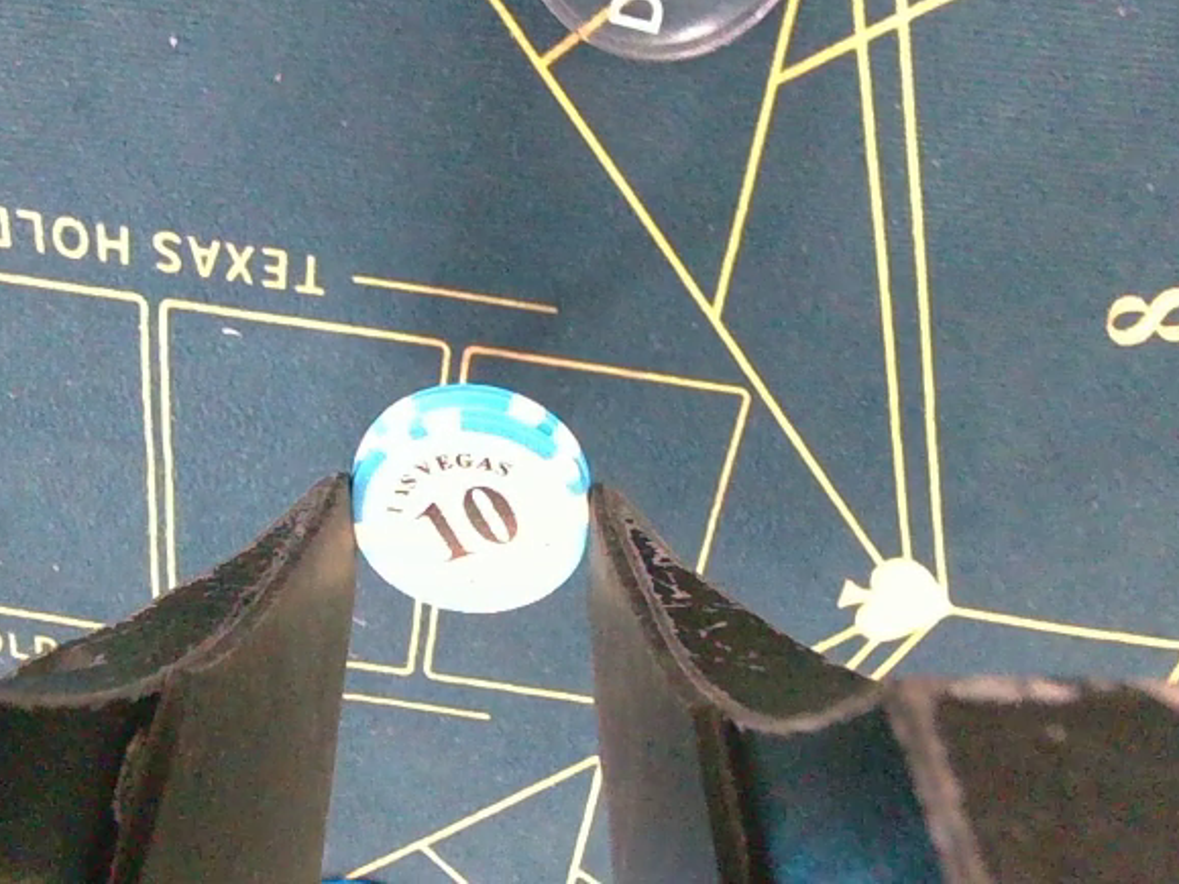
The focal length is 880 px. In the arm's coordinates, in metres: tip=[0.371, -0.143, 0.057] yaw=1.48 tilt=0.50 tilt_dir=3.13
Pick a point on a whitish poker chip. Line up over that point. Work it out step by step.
Whitish poker chip: pixel (471, 467)
Spot straight below the gripper: (479, 503)
Error right in the image ≈ 0.000 m
Error up in the image ≈ 0.011 m
Image right, in the arm's axes = (cos(yaw), sin(yaw)) = (cos(1.48), sin(1.48)) = (0.091, 0.996)
Image up, in the arm's axes = (-sin(yaw), cos(yaw)) = (-0.996, 0.091)
Move = error right · image right + error up · image up = 0.000 · (0.091, 0.996) + 0.011 · (-0.996, 0.091) = (-0.011, 0.001) m
Target = tip + move = (0.371, -0.143) + (-0.011, 0.001) = (0.360, -0.142) m
Distance to move = √((-0.011)² + 0.001²) = 0.011 m
Lined up to begin with (within 0.02 m)? 0.011 < 0.02, so yes
